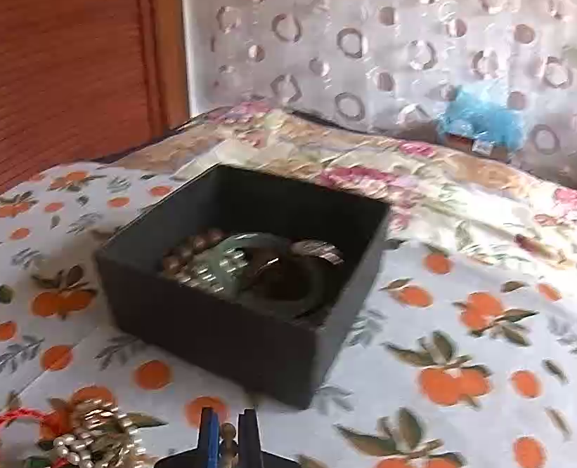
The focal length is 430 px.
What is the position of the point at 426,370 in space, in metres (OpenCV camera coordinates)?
(0.079, 0.073, 0.225)

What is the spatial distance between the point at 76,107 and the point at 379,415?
1.11m

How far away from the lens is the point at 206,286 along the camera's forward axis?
0.26 meters

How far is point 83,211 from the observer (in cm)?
36.4

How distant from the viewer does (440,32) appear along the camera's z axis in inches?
67.82

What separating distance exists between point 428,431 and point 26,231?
0.35 meters

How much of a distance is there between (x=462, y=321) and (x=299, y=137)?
1.15m

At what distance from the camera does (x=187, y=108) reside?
2.36 meters

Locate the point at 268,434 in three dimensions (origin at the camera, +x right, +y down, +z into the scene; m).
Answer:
(-0.008, 0.093, 0.187)

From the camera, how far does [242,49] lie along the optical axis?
2.11 m

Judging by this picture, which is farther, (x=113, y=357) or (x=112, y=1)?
(x=112, y=1)

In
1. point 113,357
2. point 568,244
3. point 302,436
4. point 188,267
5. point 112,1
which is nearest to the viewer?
point 302,436

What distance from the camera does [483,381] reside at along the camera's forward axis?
21.9 centimetres

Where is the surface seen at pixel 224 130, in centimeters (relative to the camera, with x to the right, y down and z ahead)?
(-18.8, -32.6, 130.8)

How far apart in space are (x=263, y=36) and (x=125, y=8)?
3.487ft

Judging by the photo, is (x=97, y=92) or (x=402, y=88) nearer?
(x=97, y=92)

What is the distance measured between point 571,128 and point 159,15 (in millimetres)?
1704

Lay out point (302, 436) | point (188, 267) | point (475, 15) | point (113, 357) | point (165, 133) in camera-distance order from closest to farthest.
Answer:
point (302, 436), point (113, 357), point (188, 267), point (165, 133), point (475, 15)

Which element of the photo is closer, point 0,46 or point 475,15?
point 0,46

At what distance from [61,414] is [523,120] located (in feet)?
6.76

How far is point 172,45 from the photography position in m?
2.06

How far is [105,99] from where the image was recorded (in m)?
1.12

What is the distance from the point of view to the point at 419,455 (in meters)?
0.18
